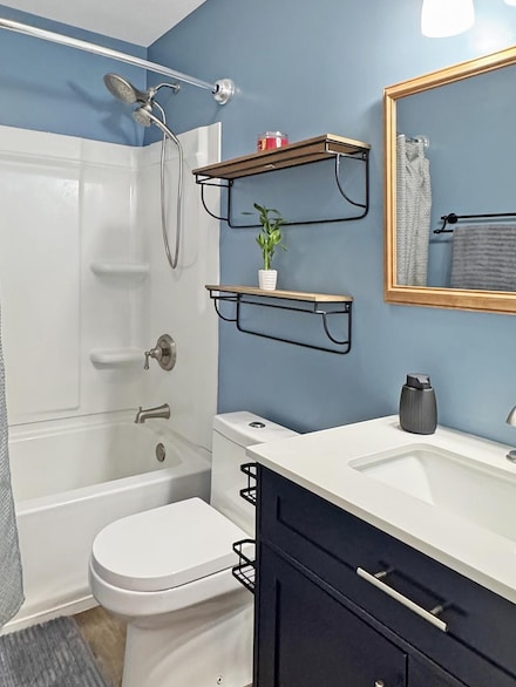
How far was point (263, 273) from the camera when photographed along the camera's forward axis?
5.88ft

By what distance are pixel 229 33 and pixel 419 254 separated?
132 centimetres

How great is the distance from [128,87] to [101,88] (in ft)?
1.85

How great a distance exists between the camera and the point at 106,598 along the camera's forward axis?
1.47 meters

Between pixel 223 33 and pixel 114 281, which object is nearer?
pixel 223 33

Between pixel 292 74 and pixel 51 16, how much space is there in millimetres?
1341

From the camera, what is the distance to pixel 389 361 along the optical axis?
1.51 metres

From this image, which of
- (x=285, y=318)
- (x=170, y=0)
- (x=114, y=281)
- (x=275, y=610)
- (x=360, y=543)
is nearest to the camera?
(x=360, y=543)

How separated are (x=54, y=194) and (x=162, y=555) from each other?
5.88 ft

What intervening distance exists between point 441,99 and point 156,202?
1.62 meters

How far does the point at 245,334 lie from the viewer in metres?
2.09

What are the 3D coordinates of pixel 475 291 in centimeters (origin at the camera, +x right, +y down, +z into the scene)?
(49, -12, 124)

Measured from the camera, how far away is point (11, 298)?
2.48 metres

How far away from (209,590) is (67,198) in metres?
1.92

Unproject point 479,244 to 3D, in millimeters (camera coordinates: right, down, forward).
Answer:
(503, -224, 1249)

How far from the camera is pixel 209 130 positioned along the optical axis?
2.23 metres

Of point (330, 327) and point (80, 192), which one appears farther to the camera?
point (80, 192)

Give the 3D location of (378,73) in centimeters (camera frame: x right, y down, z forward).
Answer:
(33, -73, 151)

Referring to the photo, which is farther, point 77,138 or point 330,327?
point 77,138

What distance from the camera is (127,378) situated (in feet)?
9.30

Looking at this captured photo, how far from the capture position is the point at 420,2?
1399 millimetres

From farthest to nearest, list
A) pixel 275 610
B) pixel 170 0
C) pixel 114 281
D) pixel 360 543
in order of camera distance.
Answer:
1. pixel 114 281
2. pixel 170 0
3. pixel 275 610
4. pixel 360 543

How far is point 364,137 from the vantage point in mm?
1556
